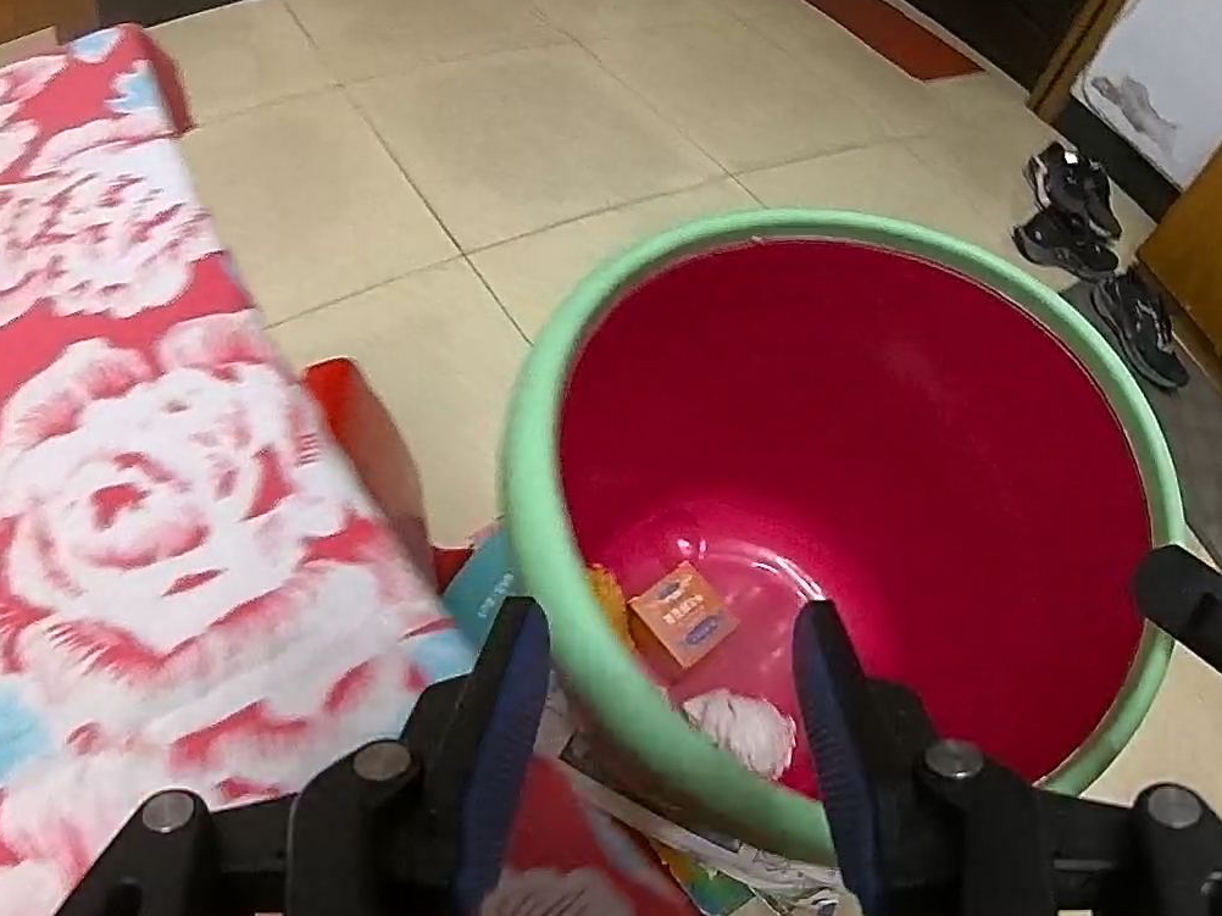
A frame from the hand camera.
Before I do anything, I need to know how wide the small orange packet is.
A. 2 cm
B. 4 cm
B
